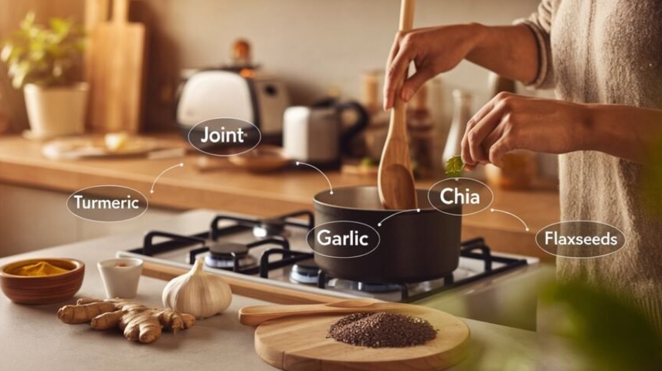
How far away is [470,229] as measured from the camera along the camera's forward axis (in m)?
1.98

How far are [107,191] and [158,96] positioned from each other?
95cm

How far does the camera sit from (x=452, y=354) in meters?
0.96

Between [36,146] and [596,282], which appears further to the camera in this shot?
[36,146]

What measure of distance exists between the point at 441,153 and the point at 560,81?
130 cm

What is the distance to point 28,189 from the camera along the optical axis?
9.36 feet

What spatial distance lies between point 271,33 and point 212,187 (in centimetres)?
89

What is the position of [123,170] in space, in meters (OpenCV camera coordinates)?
(-0.62, -0.05, 2.63)

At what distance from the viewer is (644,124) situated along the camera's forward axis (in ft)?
3.33

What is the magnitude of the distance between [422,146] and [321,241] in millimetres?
1412

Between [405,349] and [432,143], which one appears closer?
[405,349]

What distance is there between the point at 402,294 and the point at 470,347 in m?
0.23

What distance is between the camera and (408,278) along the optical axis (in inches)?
47.5

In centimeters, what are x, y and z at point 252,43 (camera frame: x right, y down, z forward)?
(-28, -51, 315)

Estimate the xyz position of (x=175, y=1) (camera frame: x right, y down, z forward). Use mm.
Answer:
(-583, -694, 3307)

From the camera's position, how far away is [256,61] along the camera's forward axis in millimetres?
3150

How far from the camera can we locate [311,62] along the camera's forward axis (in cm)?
302

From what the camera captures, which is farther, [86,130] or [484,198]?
[86,130]

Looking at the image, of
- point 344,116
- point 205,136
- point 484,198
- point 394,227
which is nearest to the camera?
point 394,227

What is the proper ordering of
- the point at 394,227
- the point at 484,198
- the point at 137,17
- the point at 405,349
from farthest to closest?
the point at 137,17 → the point at 484,198 → the point at 394,227 → the point at 405,349

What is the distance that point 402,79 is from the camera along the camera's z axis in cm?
129

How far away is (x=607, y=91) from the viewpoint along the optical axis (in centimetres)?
126

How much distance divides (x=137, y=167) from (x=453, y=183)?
152 cm
